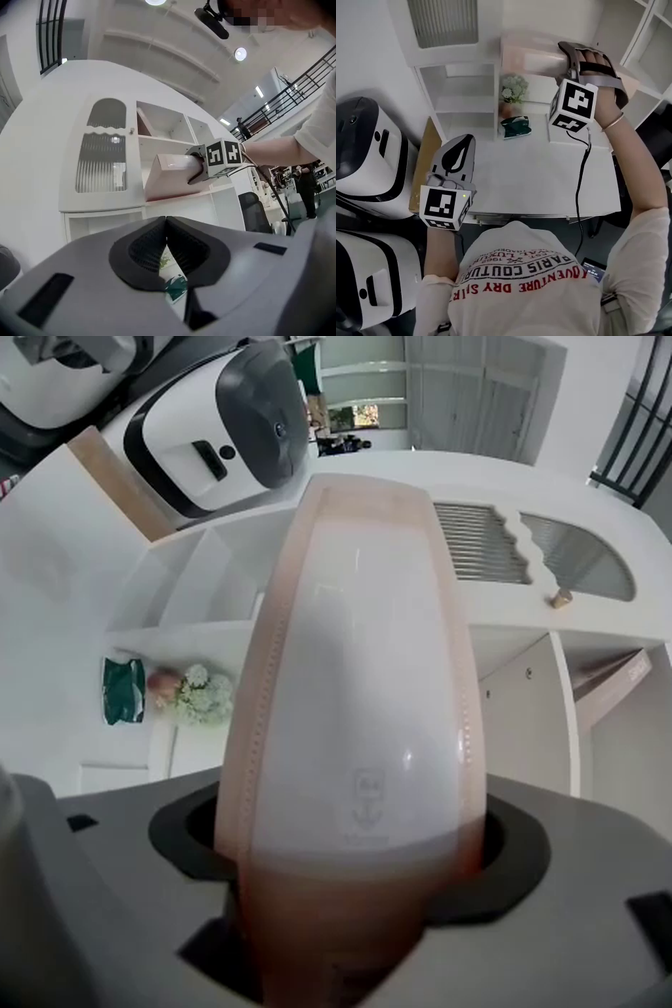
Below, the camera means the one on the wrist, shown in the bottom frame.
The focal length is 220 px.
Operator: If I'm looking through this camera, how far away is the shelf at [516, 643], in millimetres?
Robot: approximately 220 mm
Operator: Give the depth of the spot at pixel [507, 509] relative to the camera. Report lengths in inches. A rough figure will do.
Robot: approximately 9 in
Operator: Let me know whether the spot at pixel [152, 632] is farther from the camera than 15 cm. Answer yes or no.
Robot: yes
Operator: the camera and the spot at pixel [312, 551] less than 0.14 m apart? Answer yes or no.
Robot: yes
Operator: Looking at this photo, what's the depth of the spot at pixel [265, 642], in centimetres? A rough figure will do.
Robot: approximately 8 cm
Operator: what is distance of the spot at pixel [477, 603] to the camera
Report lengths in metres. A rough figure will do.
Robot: approximately 0.20 m
